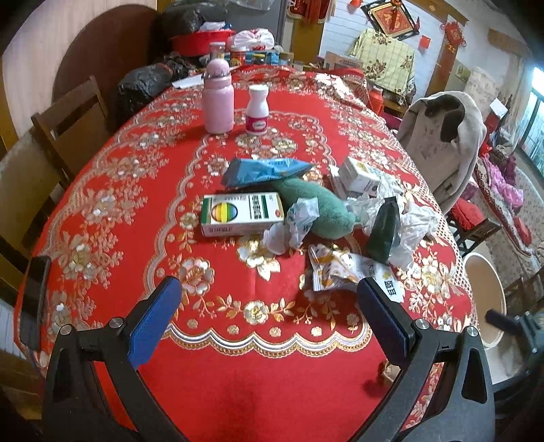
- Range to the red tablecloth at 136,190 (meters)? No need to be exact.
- ~0.31 meters.
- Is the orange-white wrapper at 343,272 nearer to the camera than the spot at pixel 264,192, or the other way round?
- The orange-white wrapper at 343,272.
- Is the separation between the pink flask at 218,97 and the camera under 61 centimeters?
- Yes.
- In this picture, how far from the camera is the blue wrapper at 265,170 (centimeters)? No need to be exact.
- ~28 centimeters.
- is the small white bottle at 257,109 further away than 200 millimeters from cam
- Yes.
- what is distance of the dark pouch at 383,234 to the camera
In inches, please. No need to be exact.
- ~9 inches.
